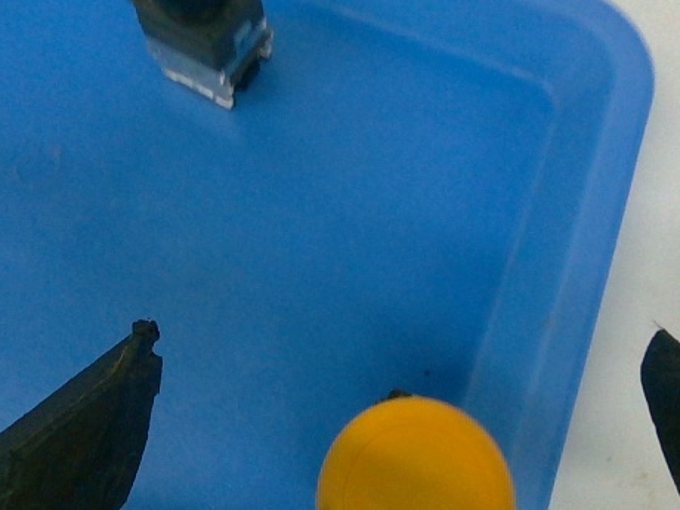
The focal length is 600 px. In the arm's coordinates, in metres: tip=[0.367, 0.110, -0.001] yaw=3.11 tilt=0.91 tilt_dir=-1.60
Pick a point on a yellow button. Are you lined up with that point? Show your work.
Yellow button: at (413, 482)
Spot straight below the gripper: (393, 377)
Error right in the image ≈ 0.005 m
Error up in the image ≈ -0.020 m
Image right, in the arm's axes = (cos(yaw), sin(yaw)) = (cos(3.11), sin(3.11)) = (-1.000, 0.032)
Image up, in the arm's axes = (-sin(yaw), cos(yaw)) = (-0.032, -1.000)
Move = error right × image right + error up × image up = 0.005 × (-1.000, 0.032) + (-0.020) × (-0.032, -1.000) = (-0.004, 0.020) m
New position = tip + move = (0.367, 0.110) + (-0.004, 0.020) = (0.363, 0.130) m
Length of the move = √((-0.004)² + 0.020²) = 0.02040 m
Lined up (within 0.02 m)? 0.02040 ≥ 0.02, so no
